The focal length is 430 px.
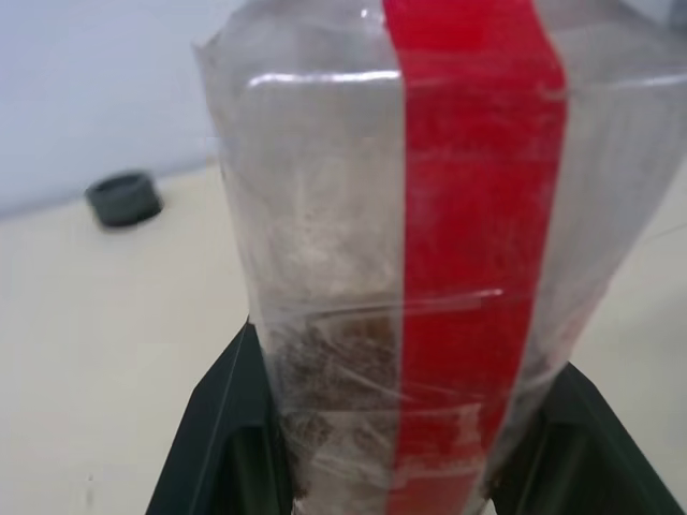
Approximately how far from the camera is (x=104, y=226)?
0.430m

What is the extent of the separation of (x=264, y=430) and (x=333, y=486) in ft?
0.053

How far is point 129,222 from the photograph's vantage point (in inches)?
16.82

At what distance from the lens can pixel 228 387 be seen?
6.3 centimetres

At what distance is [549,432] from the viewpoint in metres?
0.062

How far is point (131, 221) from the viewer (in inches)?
16.82

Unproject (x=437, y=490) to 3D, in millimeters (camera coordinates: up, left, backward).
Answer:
(-35, -14, -64)

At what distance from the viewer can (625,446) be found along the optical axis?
2.44 inches

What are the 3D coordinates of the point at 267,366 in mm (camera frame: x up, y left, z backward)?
(-17, 12, -67)

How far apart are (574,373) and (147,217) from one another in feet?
1.458

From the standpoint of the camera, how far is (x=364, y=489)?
64 mm

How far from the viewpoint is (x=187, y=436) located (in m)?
0.058

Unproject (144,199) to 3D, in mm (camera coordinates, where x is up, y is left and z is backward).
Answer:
(60, 204, -429)

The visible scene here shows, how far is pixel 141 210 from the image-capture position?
0.426 meters
